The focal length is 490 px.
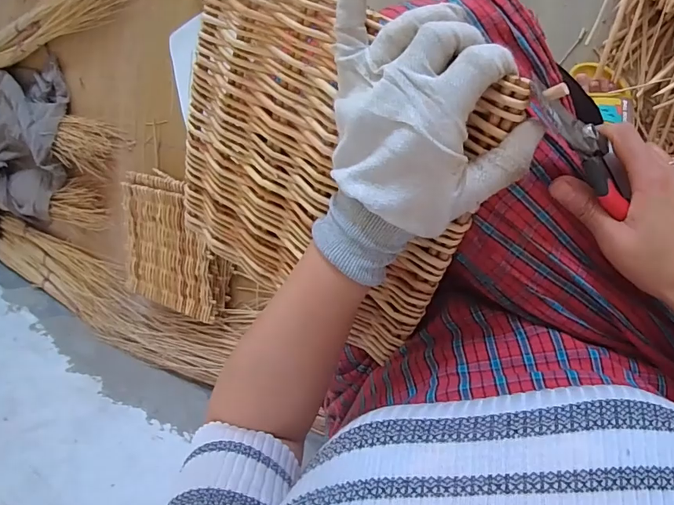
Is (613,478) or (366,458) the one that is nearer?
(613,478)

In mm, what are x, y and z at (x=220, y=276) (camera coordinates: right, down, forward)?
(-264, 56, 1070)

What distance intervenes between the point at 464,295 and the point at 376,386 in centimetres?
11.5

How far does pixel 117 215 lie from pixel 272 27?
1086 mm

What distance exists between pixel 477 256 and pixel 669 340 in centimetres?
17.5

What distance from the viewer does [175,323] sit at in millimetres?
1223

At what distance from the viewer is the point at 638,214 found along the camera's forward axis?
0.271 meters

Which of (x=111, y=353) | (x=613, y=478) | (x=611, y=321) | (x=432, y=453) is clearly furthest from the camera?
(x=111, y=353)

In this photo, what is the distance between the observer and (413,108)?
0.250 m

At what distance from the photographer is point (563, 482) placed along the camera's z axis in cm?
19.5

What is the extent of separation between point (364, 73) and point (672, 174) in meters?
0.217

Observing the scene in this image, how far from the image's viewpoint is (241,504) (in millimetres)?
276

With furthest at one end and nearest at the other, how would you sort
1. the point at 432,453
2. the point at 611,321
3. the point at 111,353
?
the point at 111,353 → the point at 611,321 → the point at 432,453

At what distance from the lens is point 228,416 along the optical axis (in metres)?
0.363

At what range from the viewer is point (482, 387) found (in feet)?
1.091

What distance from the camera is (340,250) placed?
1.001ft

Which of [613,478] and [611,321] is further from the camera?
[611,321]

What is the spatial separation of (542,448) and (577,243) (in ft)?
0.530

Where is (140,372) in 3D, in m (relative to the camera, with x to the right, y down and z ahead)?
(-0.568, 0.332, 1.253)

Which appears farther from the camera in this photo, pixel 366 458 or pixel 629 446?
pixel 366 458

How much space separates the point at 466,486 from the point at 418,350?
193mm

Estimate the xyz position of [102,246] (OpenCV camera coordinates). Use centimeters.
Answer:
(-70.9, -0.5, 132.5)

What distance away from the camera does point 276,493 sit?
306 millimetres
